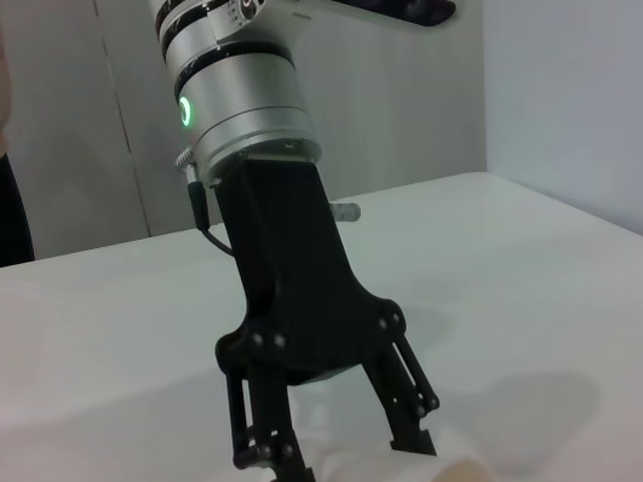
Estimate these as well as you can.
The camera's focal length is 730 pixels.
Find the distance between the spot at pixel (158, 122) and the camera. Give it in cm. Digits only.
179.3
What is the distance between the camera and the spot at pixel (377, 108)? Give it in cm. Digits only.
145.3
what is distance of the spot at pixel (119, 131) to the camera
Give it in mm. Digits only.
1770
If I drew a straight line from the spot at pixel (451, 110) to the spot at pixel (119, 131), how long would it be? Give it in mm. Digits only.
891
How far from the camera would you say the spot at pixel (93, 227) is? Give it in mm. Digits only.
1809
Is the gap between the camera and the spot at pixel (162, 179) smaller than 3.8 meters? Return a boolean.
True
